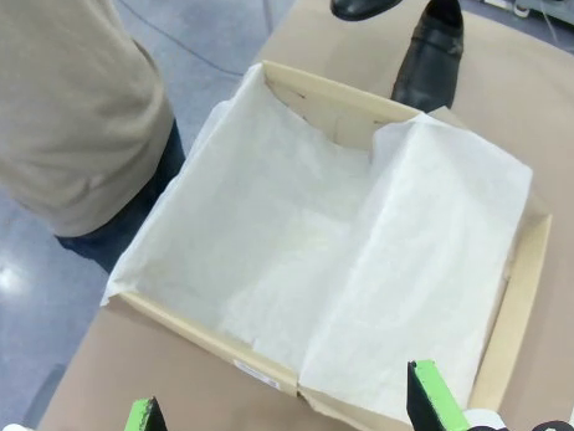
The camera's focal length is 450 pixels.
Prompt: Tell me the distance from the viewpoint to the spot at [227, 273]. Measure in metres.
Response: 0.548

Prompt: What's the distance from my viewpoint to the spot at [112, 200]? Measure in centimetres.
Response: 67.4

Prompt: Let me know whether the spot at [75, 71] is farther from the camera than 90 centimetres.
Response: No.

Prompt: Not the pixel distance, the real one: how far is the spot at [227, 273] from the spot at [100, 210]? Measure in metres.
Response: 0.267

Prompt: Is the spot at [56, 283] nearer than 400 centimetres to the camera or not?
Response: Yes.

